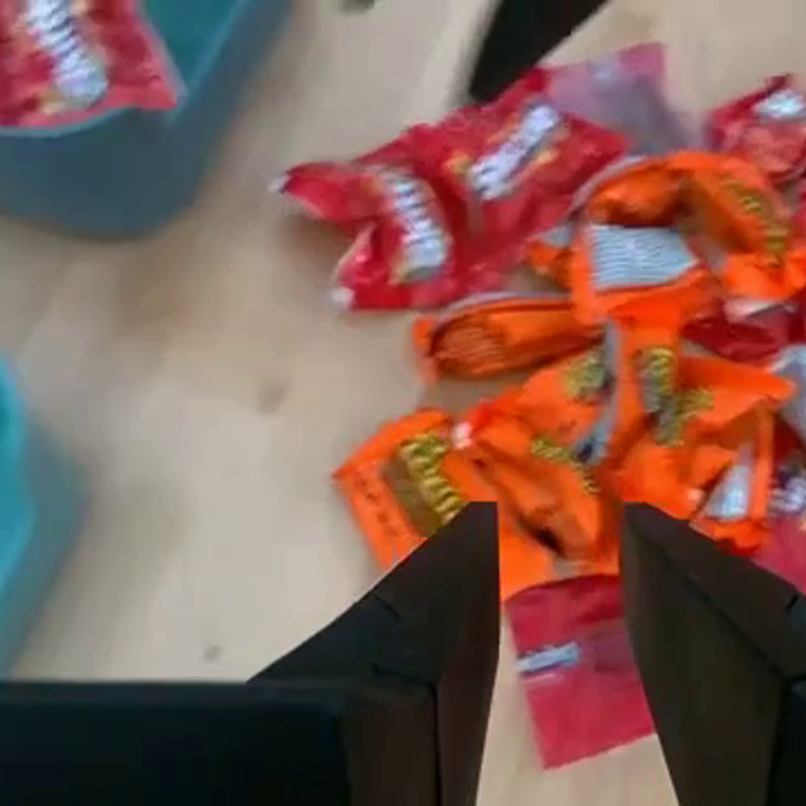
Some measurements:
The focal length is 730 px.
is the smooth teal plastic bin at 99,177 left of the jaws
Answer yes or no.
yes
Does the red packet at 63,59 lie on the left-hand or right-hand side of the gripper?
left
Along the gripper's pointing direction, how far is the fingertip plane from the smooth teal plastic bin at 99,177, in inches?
5.7 inches
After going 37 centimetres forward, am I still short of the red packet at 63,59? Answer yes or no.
no
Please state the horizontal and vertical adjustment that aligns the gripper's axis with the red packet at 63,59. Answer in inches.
left: 7.3 inches, then up: 3.5 inches
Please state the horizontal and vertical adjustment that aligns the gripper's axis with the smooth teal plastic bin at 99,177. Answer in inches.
left: 5.5 inches, then up: 1.9 inches
